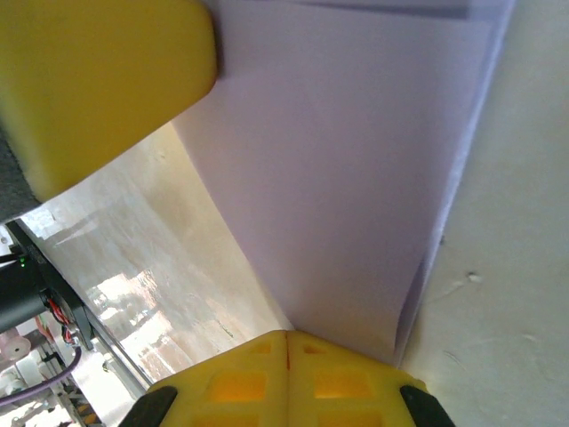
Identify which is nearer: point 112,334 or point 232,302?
point 232,302

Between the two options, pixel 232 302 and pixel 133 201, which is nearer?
pixel 232 302

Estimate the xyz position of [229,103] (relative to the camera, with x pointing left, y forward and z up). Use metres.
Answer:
(0.012, 0.073, 0.024)

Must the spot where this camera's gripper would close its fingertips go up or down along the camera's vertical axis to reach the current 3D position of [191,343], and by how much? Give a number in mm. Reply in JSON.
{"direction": "down", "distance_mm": 20}

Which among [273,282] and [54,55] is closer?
[54,55]

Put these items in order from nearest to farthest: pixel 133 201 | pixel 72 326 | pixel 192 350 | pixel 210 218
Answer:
pixel 210 218 → pixel 133 201 → pixel 192 350 → pixel 72 326

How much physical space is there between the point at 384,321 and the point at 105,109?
0.202ft

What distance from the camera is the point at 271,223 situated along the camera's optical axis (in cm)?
8.0

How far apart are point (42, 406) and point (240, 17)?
3.884 metres

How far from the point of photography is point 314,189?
6.7 cm

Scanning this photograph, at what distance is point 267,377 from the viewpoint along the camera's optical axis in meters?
0.068

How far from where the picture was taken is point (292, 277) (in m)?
0.082

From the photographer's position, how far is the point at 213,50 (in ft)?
0.219

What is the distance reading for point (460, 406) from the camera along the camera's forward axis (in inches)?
2.49

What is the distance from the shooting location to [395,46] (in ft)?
0.152

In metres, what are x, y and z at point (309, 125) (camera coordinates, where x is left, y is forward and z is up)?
(-0.004, 0.061, 0.016)

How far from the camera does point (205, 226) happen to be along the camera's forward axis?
10.1cm

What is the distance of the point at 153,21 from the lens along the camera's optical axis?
2.17 inches

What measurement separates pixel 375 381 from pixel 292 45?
0.202 feet

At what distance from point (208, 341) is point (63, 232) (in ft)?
0.567

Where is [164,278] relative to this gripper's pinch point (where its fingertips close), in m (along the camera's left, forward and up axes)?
(0.050, 0.049, 0.010)

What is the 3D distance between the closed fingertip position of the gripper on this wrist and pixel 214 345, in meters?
0.051

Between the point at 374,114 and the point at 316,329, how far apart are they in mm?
54

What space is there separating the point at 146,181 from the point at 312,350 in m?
0.077

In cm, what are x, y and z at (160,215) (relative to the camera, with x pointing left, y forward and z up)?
(4.3, 12.0, 0.1)

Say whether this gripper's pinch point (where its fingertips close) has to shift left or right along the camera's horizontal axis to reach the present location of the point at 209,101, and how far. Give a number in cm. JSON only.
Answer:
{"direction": "left", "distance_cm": 1.7}

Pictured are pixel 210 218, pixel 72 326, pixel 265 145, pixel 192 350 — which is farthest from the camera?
pixel 72 326
